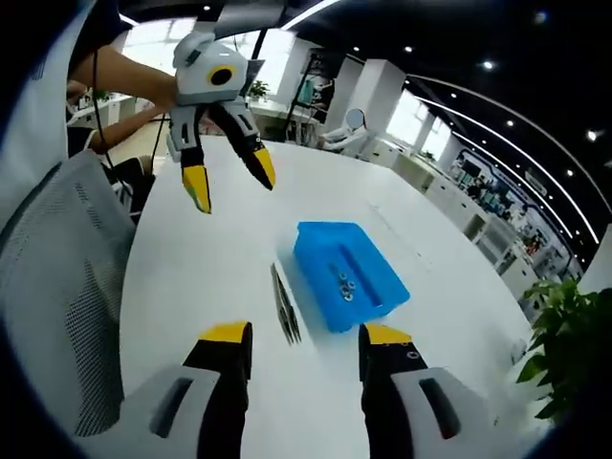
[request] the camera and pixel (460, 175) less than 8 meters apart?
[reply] Yes
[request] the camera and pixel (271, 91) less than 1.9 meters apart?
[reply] No
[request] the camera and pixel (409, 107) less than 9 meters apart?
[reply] Yes
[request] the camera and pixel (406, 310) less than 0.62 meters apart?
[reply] Yes
